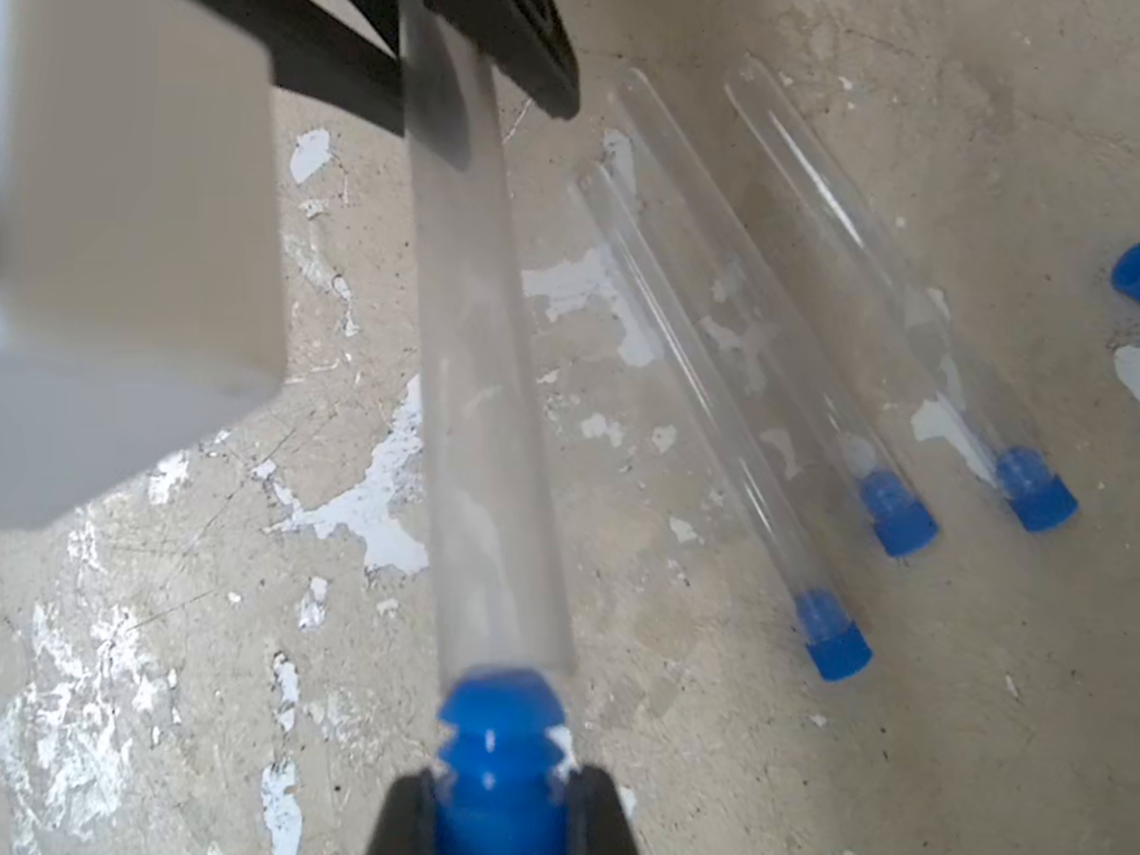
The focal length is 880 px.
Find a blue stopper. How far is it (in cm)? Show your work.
Location: (504, 825)
Opposite edges: (437, 803), (560, 802)
Span in the image = √((560 − 437)² + (803 − 802)²) = 123 px
True span ≈ 1.2 cm
Distance from the camera = focal length × true span ÷ span in the image = 880 × 1.2 ÷ 123 = 8.6 cm
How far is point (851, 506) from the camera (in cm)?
27.0
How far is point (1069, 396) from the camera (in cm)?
27.7
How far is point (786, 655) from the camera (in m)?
0.264
